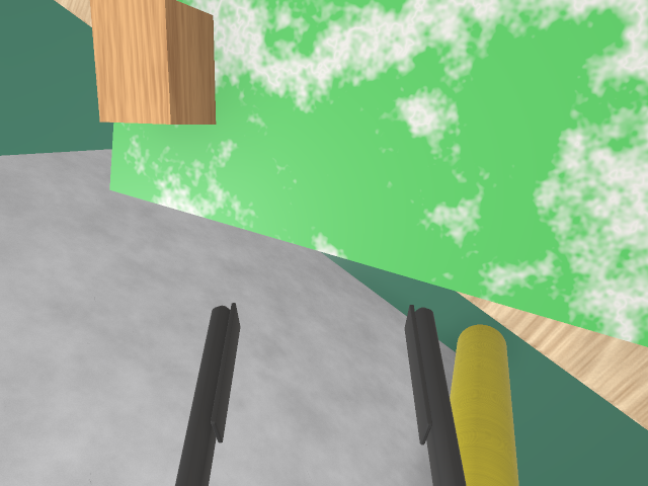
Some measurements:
1. Is the block located at (154, 62) further back in the scene than pixel (244, 152)?
No.
2. For this image, is the camera closer to pixel (634, 444) or not, when compared with pixel (123, 214)?
No.
3. Which one's further back, pixel (254, 27) or pixel (249, 339)?
Pixel (249, 339).
4. How far into the scene is pixel (139, 127), counting from the camera?
0.254 m.
